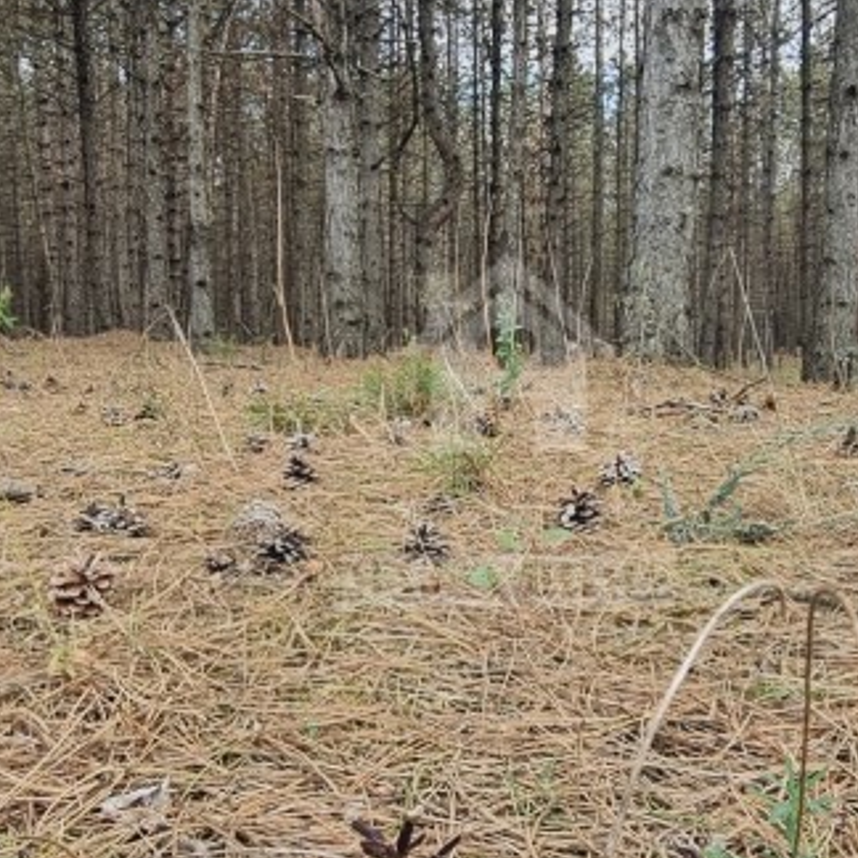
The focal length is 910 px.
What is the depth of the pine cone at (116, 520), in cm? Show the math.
Edges: (73, 518), (148, 525)
Physical size ≈ 20.1 cm
Size in pixels = √((148 − 73)² + (525 − 518)²) = 75 px
Depth = focal length × physical size ÷ size in pixels = 910 × 20.1 ÷ 75 = 243.9 cm
